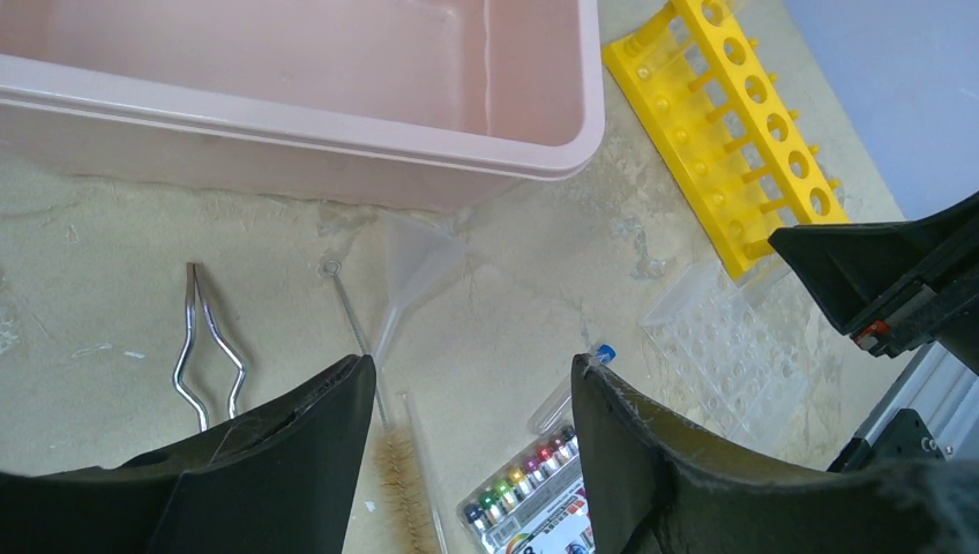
- Left or right in the image: which way should the translucent funnel @ (x=426, y=253) be moved to line up with the gripper?
- Right
- Vertically in the frame, which direction is the pink tub @ (x=393, y=103) from the translucent funnel @ (x=426, y=253): down or up?
- Up
- Quick check: is the pink tub @ (x=393, y=103) to the right of the end effector?
- No
